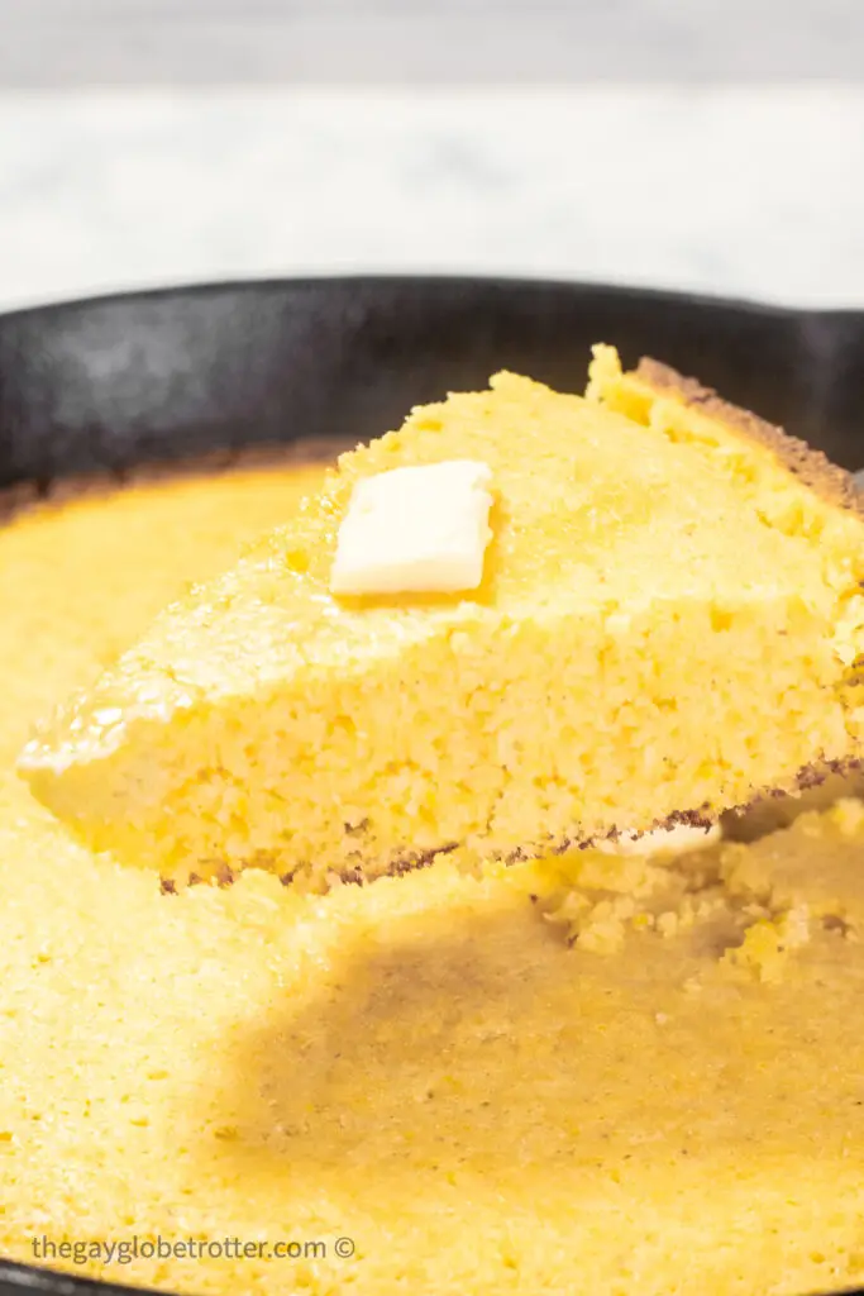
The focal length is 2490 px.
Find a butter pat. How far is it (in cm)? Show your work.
Location: (415, 530)
Edges: (330, 576), (488, 492)
Size in the image = √((488 - 330)² + (576 - 492)²) = 179 px
True size ≈ 2.3 cm
Distance = focal length · true size / size in the image = 2490 · 2.3 / 179 = 32.0 cm
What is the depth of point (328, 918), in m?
0.38
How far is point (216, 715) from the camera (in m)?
0.31
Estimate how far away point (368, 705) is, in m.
0.32
